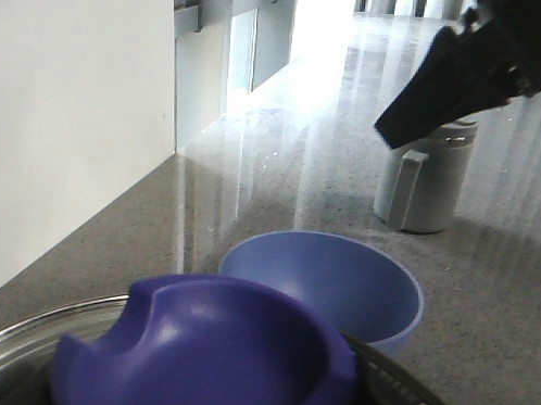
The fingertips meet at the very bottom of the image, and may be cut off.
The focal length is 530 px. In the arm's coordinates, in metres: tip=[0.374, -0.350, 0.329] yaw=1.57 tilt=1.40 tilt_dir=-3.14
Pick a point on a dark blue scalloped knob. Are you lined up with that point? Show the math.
Dark blue scalloped knob: pixel (204, 396)
Spot straight below the gripper: (208, 391)
Error right in the image ≈ -0.001 m
Error up in the image ≈ -0.011 m
Image right, in the arm's axes = (cos(yaw), sin(yaw)) = (cos(1.57), sin(1.57)) = (0.001, 1.000)
Image up, in the arm's axes = (-sin(yaw), cos(yaw)) = (-1.000, 0.001)
Move = error right × image right + error up × image up = -0.001 × (0.001, 1.000) + (-0.011) × (-1.000, 0.001) = (0.011, -0.001) m
Target = tip + move = (0.374, -0.350) + (0.011, -0.001) = (0.385, -0.351) m
Distance to move = √(0.011² + (-0.001)²) = 0.011 m
Lined up (within 0.02 m)? 0.011 < 0.02, so yes
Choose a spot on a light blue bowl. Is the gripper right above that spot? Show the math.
Light blue bowl: pixel (324, 288)
Spot straight below the gripper: (208, 391)
Error right in the image ≈ 0.102 m
Error up in the image ≈ 0.293 m
Image right, in the arm's axes = (cos(yaw), sin(yaw)) = (cos(1.57), sin(1.57)) = (0.001, 1.000)
Image up, in the arm's axes = (-sin(yaw), cos(yaw)) = (-1.000, 0.001)
Move = error right × image right + error up × image up = 0.102 × (0.001, 1.000) + 0.293 × (-1.000, 0.001) = (-0.293, 0.102) m
Target = tip + move = (0.374, -0.350) + (-0.293, 0.102) = (0.081, -0.248) m
Distance to move = √((-0.293)² + 0.102²) = 0.310 m
Lined up (within 0.02 m)? 0.310 ≥ 0.02, so no
